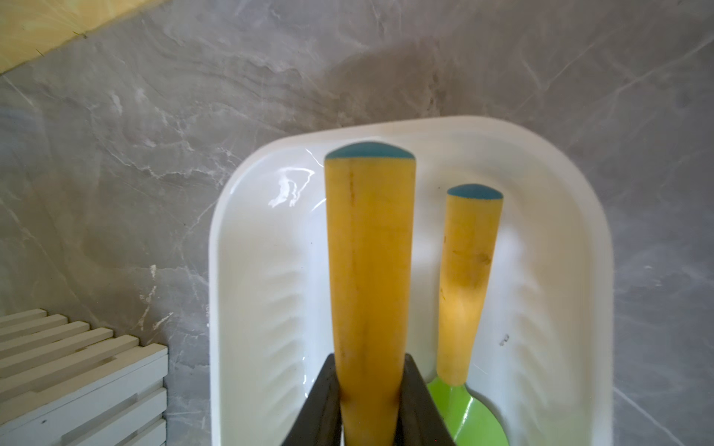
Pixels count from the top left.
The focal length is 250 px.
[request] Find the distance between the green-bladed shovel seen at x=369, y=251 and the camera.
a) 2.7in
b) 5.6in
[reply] a
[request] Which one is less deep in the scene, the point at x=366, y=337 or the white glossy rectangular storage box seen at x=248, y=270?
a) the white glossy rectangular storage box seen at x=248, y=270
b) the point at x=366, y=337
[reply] b
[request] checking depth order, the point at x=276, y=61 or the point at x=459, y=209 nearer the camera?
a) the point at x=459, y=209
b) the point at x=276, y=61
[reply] a
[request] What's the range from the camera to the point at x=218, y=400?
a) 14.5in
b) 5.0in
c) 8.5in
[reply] b
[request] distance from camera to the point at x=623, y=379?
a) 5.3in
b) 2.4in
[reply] a
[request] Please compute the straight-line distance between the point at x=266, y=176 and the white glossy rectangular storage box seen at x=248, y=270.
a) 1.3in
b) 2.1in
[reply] b
